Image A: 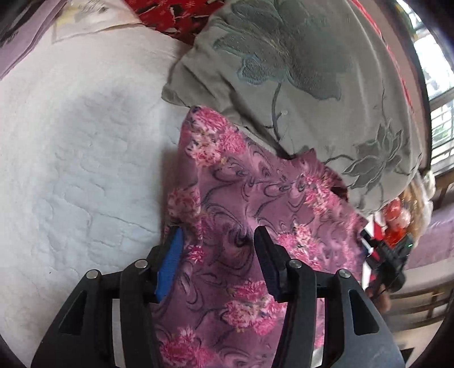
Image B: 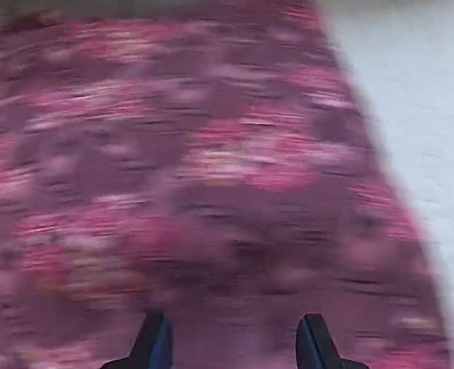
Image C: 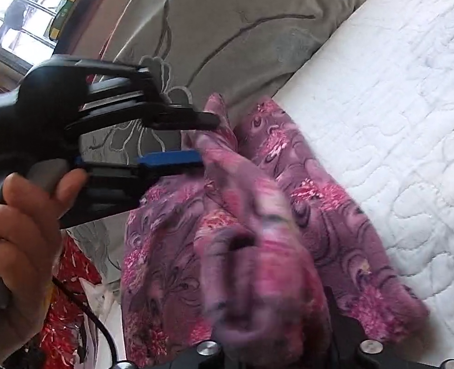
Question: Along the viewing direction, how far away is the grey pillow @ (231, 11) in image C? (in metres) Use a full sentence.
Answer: The distance from the camera to the grey pillow @ (231, 11) in image C is 0.305 m.

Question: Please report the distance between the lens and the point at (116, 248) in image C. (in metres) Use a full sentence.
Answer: The camera depth at the point at (116, 248) in image C is 0.474 m.

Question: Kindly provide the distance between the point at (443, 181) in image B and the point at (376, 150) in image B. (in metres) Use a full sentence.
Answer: The point at (443, 181) in image B and the point at (376, 150) in image B are 0.040 m apart.

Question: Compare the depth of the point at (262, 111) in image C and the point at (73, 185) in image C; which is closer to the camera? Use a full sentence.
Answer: The nearer to the camera, of the point at (262, 111) in image C and the point at (73, 185) in image C, is the point at (73, 185) in image C.

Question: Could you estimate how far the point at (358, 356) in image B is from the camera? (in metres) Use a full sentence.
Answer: The point at (358, 356) in image B appears at a camera distance of 0.145 m.

